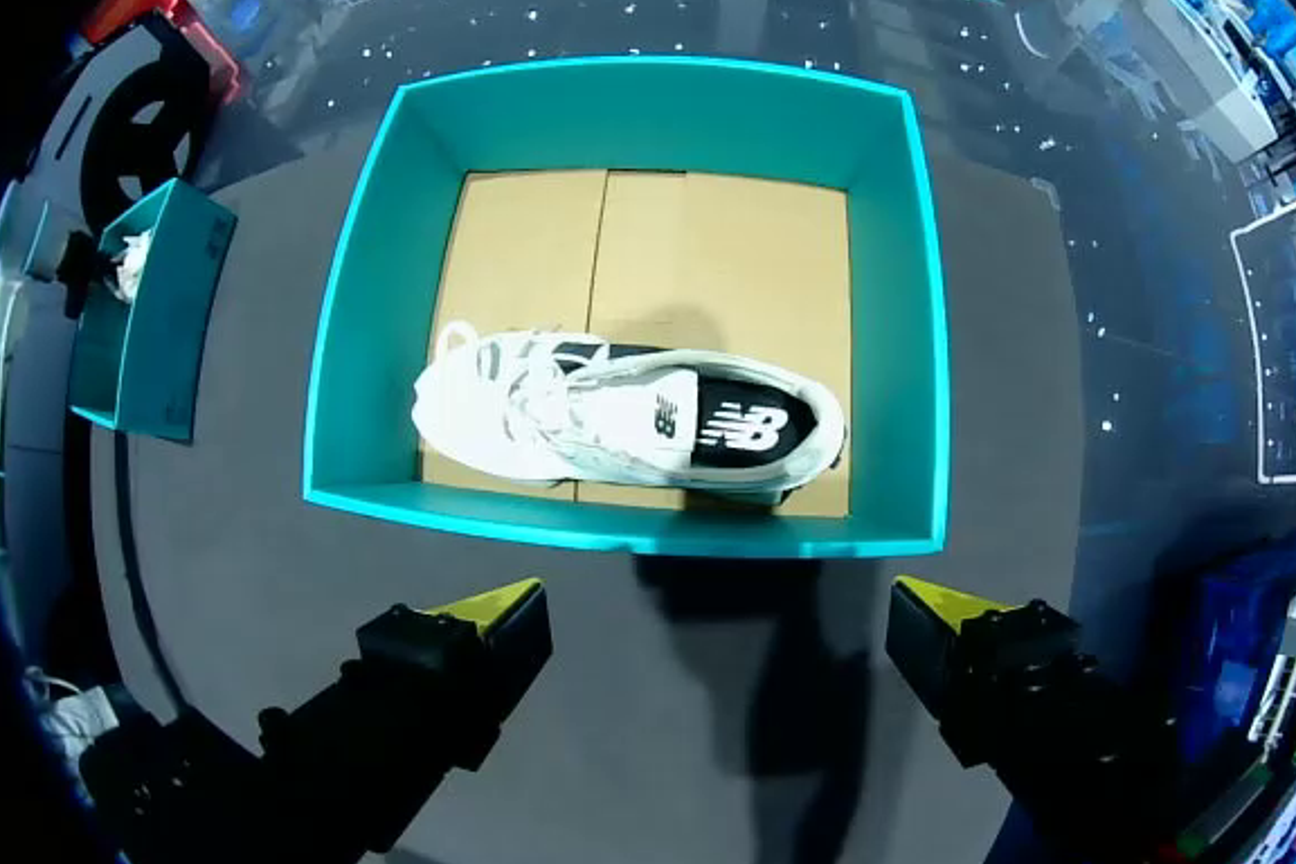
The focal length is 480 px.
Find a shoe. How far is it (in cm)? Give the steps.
Pixel: (532, 406)
Opposite edges: (622, 482), (636, 347)
Size in the image = √((636 - 622)² + (482 - 347)²) = 136 px
Actual size ≈ 7.7 cm
Distance = focal length · actual size / size in the image = 480 · 7.7 / 136 = 27.2 cm
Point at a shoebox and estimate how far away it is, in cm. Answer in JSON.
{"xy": [736, 208], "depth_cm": 37.8}
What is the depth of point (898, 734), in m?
0.35
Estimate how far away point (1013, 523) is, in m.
0.38
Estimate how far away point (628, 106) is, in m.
0.29
